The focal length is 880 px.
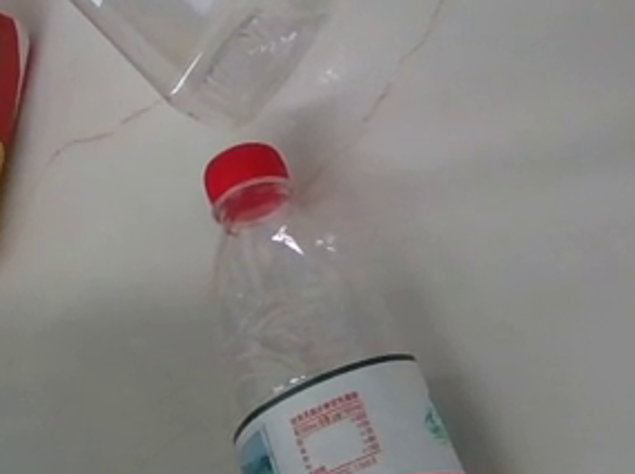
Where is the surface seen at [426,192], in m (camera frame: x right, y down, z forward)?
(0.041, -0.017, 0.329)

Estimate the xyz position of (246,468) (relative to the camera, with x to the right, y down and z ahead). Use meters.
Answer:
(-0.022, 0.072, 0.286)

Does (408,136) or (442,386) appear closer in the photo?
(442,386)

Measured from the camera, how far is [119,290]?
1.325 feet

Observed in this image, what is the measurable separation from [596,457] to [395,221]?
11.0cm

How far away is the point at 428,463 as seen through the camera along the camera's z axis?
0.863 feet

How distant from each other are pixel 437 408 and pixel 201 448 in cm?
10.4

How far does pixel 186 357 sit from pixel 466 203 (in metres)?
0.137

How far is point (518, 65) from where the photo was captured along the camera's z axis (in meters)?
0.319

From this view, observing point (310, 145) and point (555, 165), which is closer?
point (555, 165)

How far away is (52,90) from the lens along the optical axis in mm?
463

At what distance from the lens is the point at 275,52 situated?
36.6cm

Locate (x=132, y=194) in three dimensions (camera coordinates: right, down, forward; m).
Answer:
(-0.086, -0.021, 0.413)

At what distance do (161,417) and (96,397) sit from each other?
0.039 m

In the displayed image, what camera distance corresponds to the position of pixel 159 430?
1.227 feet

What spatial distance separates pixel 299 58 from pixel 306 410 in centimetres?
16.7

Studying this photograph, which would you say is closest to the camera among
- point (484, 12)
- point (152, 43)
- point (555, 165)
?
point (555, 165)

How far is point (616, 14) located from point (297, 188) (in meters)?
0.142

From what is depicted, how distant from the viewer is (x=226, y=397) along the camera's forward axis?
0.359 m

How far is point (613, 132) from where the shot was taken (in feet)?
0.966

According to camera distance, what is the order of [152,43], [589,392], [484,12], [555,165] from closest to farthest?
[589,392] → [555,165] → [484,12] → [152,43]

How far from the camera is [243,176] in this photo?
32.4cm

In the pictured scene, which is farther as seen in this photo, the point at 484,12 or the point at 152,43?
the point at 152,43
